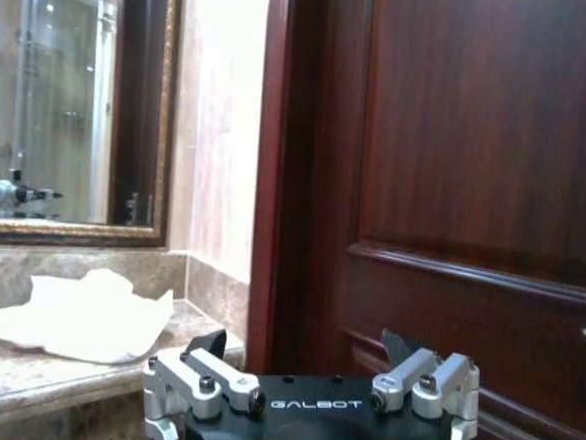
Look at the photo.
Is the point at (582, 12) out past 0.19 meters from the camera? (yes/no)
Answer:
yes
